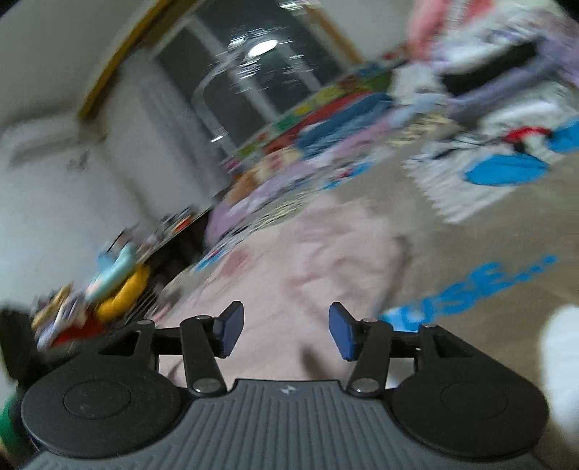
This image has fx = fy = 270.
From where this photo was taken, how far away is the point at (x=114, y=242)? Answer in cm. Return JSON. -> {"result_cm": 187.2}
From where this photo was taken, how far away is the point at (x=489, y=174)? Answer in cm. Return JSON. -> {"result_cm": 23.7}
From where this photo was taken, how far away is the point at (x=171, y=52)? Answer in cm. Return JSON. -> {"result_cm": 171.5}
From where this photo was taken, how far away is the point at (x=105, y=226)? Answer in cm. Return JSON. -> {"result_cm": 195.9}
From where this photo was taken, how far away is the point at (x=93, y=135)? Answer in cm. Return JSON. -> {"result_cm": 209.3}
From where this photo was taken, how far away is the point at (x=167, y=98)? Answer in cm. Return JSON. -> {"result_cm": 179.6}
